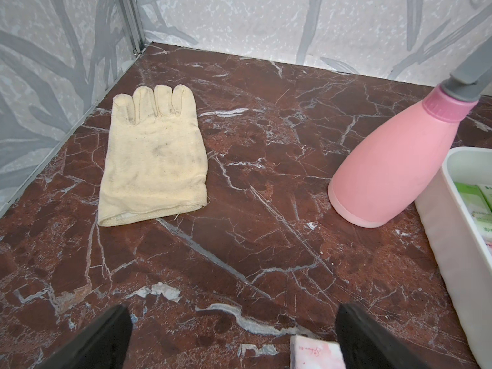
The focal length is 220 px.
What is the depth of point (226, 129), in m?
0.358
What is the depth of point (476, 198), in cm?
26.2
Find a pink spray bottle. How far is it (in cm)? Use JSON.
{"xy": [383, 175], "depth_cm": 21.4}
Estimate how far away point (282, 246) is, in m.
0.256
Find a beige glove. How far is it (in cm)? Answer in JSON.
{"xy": [153, 184], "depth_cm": 28.5}
